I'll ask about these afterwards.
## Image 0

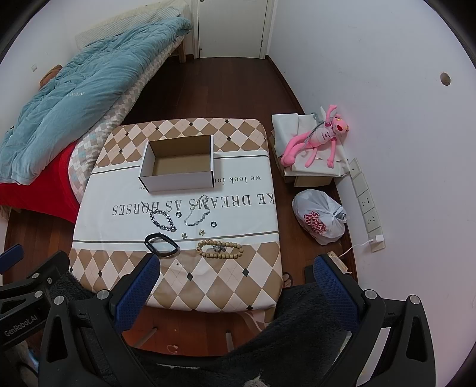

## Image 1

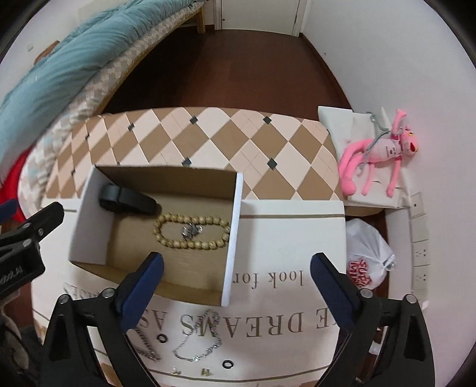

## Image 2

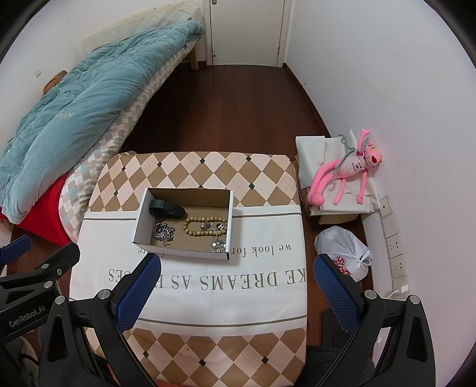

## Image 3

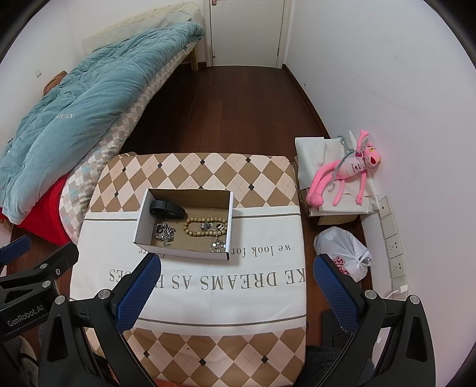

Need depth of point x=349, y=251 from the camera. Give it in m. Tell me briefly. Maybe 0.636 m.
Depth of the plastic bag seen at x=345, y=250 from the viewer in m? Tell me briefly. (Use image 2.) Maybe 0.641 m.
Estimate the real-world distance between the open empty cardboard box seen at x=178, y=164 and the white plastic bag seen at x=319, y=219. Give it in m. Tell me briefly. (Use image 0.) Roughly 0.588 m.
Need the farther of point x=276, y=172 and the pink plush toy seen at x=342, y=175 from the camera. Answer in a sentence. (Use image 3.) The pink plush toy seen at x=342, y=175 is further.
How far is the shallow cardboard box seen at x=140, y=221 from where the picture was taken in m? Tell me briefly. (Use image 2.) 0.317 m or so.
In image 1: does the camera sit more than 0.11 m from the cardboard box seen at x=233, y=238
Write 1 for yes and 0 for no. 1
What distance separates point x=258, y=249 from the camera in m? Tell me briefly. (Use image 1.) Roughly 0.214 m.
